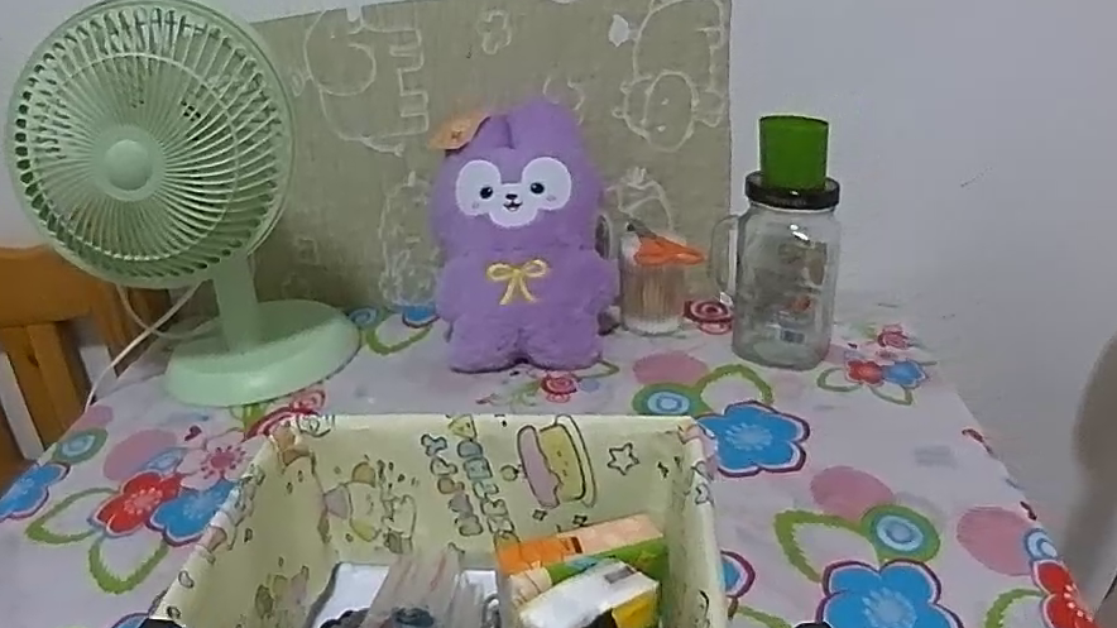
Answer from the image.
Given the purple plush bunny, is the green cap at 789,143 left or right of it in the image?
right
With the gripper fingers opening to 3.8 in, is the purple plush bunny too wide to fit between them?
yes
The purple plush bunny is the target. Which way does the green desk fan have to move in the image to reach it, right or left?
right
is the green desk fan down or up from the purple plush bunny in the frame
up
